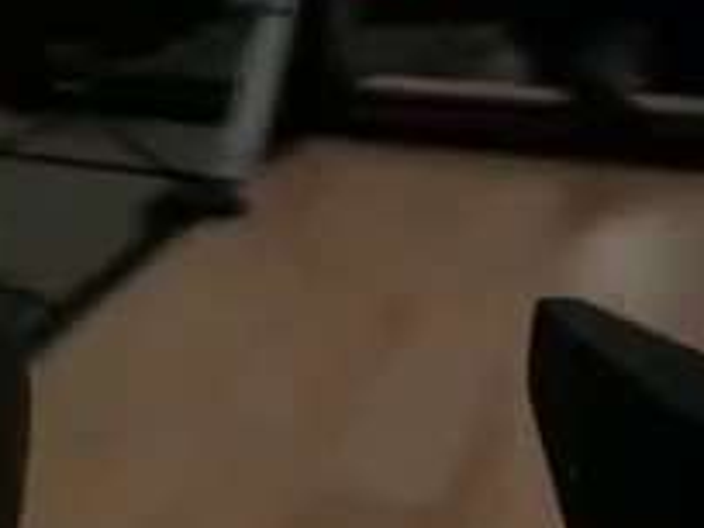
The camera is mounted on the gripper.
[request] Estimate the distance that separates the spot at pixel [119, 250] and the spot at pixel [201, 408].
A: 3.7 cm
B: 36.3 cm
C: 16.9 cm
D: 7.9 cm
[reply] C
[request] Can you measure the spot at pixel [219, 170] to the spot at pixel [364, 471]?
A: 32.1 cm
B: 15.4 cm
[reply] A
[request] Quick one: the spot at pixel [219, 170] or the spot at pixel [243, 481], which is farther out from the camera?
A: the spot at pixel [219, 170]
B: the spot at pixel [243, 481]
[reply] A
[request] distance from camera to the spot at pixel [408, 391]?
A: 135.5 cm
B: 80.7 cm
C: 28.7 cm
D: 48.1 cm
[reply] D
